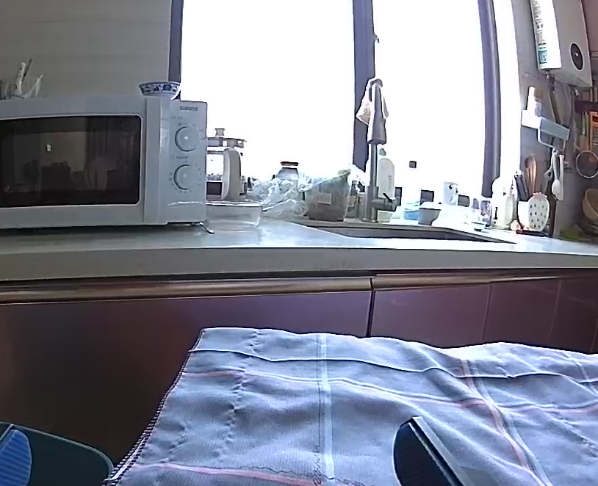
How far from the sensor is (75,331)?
59.7cm

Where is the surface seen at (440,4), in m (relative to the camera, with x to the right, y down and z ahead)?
(0.661, -1.046, 1.729)

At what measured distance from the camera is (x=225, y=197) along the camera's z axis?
3.684 feet

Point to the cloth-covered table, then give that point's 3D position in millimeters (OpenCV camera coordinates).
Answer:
[323,484], at (21, 150, 257)

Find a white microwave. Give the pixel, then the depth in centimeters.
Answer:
(89, 165), 76.3 centimeters

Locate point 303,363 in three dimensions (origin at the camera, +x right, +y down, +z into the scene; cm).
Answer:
(0.6, 12.1, 44.9)

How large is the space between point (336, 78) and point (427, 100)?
1.466 feet

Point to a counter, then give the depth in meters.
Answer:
[207,257], 0.674 meters

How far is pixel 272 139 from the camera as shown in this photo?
4.752 ft

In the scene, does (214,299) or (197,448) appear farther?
(214,299)

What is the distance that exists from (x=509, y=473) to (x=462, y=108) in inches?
71.74

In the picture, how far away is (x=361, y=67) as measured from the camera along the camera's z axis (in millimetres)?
1551

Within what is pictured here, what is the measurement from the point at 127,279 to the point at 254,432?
393 millimetres

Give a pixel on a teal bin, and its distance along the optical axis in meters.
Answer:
(60, 470), 0.341 meters

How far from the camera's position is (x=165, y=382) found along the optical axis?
2.195 feet

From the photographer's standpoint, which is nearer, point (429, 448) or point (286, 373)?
point (429, 448)

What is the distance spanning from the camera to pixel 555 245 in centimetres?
136.5

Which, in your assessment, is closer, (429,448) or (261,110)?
(429,448)

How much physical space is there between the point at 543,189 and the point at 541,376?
5.357 feet

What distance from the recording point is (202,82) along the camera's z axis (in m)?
1.331

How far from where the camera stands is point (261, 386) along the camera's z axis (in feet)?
1.256
